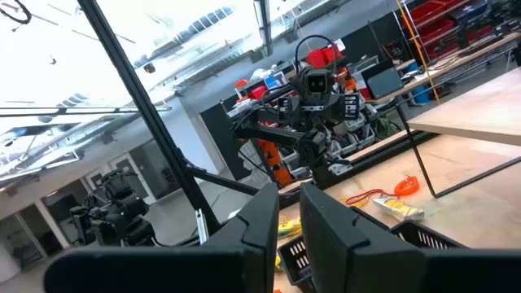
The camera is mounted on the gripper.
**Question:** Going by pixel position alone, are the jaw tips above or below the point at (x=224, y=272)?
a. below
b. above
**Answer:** b

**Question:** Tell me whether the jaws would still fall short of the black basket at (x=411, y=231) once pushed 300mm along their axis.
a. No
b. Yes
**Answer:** a

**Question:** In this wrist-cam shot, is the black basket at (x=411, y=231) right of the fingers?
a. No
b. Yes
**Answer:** b

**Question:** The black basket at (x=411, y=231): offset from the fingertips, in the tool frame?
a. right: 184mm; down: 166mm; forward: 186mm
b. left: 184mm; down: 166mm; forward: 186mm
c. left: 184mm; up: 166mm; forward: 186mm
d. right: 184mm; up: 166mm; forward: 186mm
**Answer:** a

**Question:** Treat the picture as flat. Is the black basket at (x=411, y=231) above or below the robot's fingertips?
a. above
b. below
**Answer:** b

